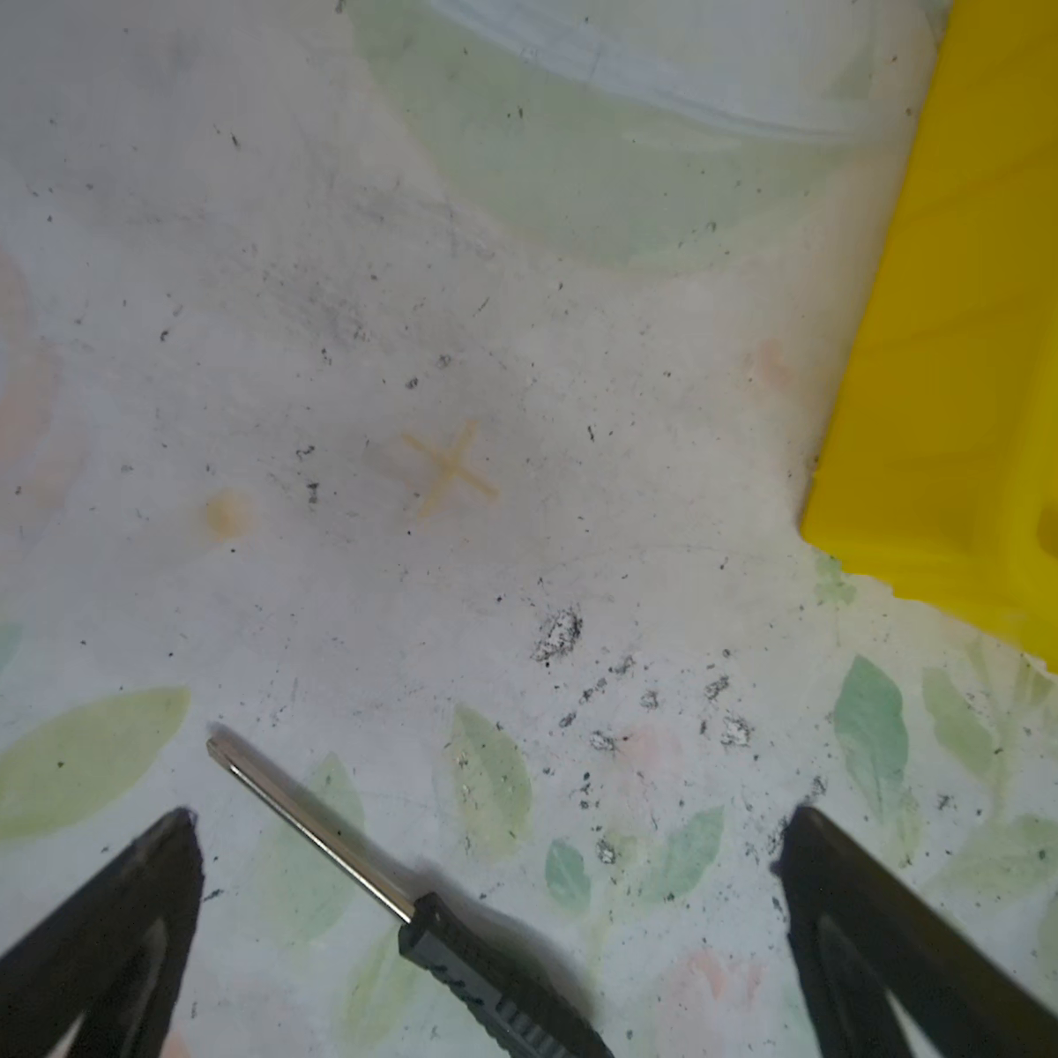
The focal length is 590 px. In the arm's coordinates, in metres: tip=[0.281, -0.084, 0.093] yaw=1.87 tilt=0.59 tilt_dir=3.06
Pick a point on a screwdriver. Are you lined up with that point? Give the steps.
Screwdriver: at (530, 1019)
Where the gripper would land: (425, 720)
Offset right in the picture ~ 0.027 m
Offset up in the picture ~ -0.072 m
Picture right, in the arm's axes = (cos(yaw), sin(yaw)) = (cos(1.87), sin(1.87)) = (-0.295, 0.956)
Picture up, in the arm's axes = (-sin(yaw), cos(yaw)) = (-0.956, -0.295)
Move = offset right * picture right + offset up * picture up = 0.027 * (-0.295, 0.956) + (-0.072) * (-0.956, -0.295) = (0.061, 0.047) m
Goal = tip + move = (0.281, -0.084) + (0.061, 0.047) = (0.342, -0.037) m
Length of the move = sqrt(0.061**2 + 0.047**2) = 0.077 m
Lined up (within 0.02 m)? 0.077 >= 0.02, so no
